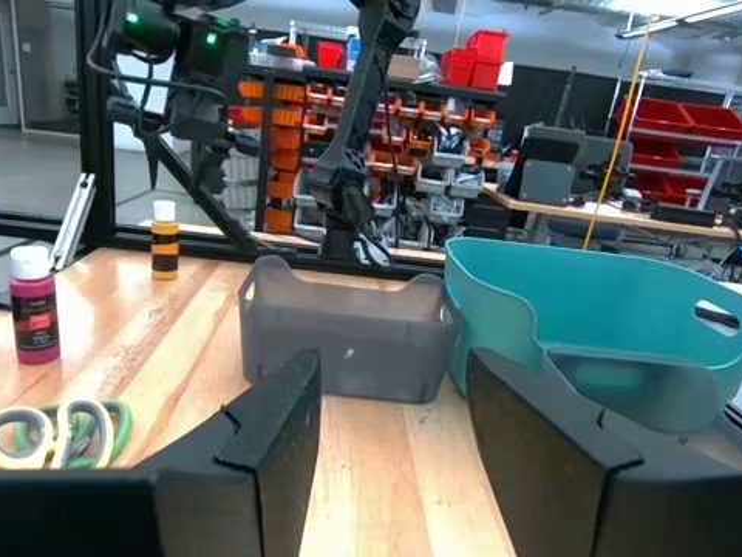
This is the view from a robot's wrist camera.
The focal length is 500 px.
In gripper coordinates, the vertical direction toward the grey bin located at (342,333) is down.
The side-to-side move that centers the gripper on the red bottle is 272 mm to the left.
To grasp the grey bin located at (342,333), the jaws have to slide left.
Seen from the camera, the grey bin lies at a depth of 415 mm.
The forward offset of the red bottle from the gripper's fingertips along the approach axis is 285 mm.
